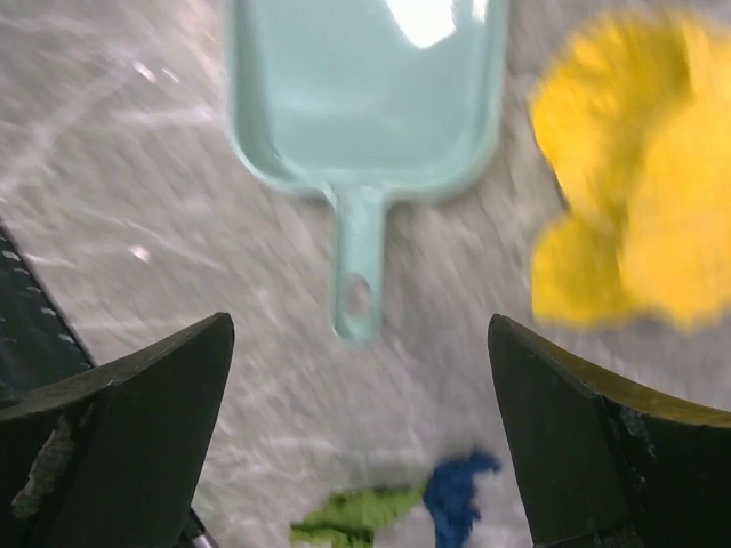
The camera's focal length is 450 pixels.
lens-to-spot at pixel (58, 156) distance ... 10.5 inches
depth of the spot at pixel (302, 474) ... 12.3 inches
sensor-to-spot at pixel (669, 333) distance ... 10.6 inches
